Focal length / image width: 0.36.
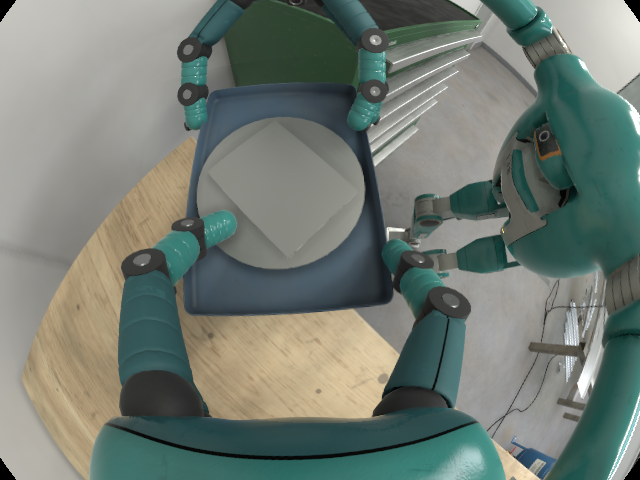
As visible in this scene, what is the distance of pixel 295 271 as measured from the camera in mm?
135

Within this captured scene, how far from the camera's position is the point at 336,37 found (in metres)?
0.266

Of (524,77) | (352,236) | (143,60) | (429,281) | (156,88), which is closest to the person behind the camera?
(429,281)

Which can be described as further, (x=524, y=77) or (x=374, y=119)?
(x=524, y=77)

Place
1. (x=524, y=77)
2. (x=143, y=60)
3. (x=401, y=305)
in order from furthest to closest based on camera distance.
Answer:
(x=524, y=77) > (x=401, y=305) > (x=143, y=60)

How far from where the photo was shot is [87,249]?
0.673ft

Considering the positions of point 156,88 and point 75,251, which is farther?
point 75,251

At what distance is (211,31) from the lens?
0.098 meters

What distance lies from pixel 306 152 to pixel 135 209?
235 millimetres

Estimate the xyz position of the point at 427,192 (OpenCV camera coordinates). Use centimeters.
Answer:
(65.3, -28.8, 129.5)

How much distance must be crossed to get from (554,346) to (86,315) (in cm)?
214.9

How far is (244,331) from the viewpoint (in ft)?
0.689

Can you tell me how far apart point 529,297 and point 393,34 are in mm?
1899

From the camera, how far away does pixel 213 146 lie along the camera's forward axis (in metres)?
0.149

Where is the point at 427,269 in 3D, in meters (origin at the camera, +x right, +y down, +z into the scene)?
(0.051, 0.014, 0.103)

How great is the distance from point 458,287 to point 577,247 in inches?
42.02

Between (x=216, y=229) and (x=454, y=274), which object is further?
(x=454, y=274)

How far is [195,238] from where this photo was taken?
0.297 ft

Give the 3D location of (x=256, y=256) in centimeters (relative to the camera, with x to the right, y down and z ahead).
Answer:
(-3.6, 0.9, 13.0)

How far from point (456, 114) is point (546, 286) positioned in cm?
163.1

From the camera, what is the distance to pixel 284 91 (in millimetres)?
164

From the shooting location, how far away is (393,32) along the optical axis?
0.845 ft

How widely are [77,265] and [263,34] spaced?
548 millimetres
